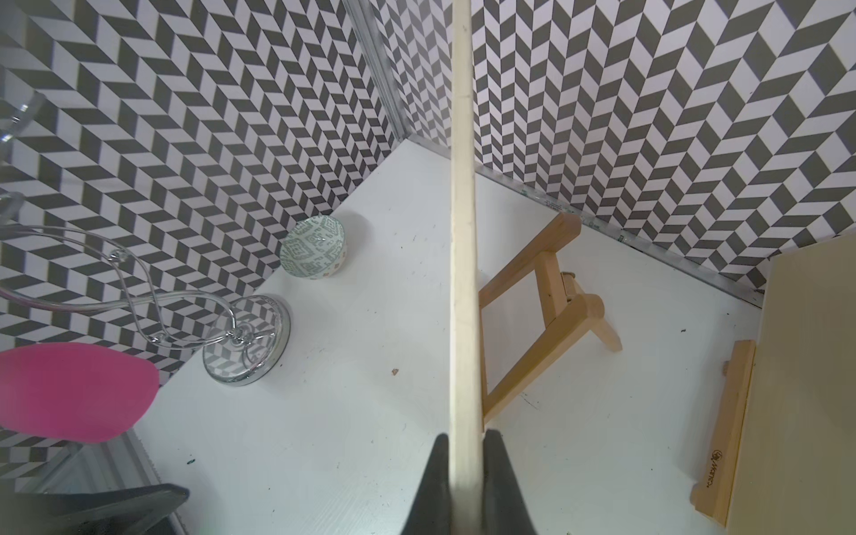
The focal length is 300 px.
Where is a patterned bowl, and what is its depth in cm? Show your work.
Position in the image: (313, 251)
Endpoints: (280, 253), (345, 242)
Size in pixels = √((345 - 280)² + (253 - 242)²) = 66 px
True size ≈ 11.2 cm
Distance from the camera = focal length · true size / size in pixels = 300 · 11.2 / 66 = 50.9 cm
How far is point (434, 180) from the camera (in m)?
0.629
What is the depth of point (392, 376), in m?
0.453
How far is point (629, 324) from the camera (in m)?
0.439
